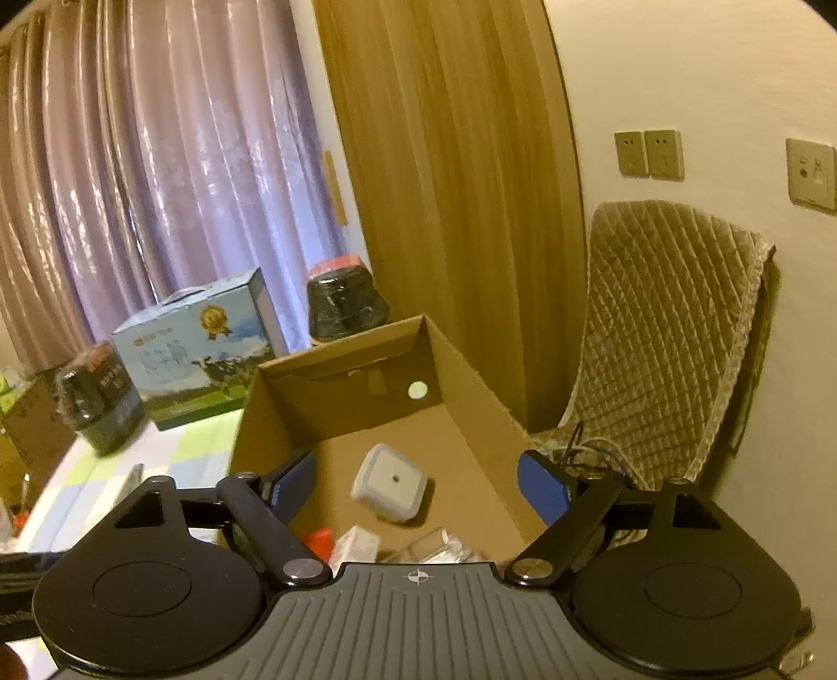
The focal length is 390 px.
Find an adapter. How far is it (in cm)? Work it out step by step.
Location: (390, 484)
Edges: (360, 468), (423, 504)
Span in the image = √((423 - 360)² + (504 - 468)²) = 73 px
Real span ≈ 6.9 cm
Distance = focal length · real span / span in the image = 390 · 6.9 / 73 = 36.9 cm
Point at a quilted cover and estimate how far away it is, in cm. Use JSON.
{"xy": [665, 340], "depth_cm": 58.4}
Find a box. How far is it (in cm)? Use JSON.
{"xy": [471, 377], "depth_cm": 33.0}
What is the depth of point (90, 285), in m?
1.215
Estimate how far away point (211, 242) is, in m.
1.350
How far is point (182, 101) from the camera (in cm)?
107.0
